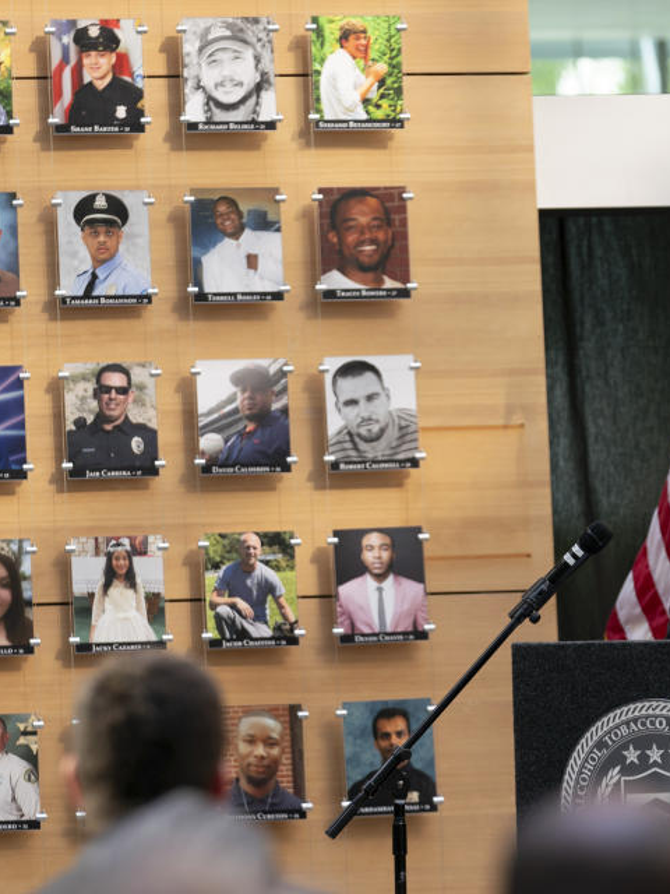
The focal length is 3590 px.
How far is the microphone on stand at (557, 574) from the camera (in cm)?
807.0
